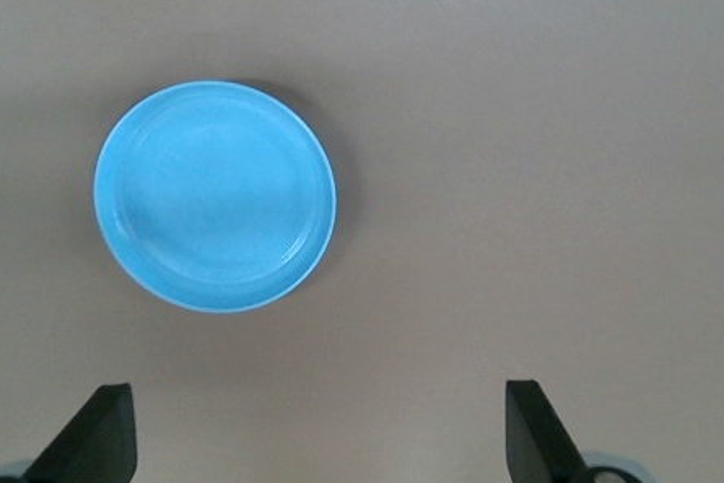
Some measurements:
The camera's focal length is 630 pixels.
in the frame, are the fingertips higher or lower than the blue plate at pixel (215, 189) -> lower
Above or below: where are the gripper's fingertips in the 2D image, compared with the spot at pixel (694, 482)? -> above
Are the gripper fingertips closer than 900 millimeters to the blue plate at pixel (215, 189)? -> yes
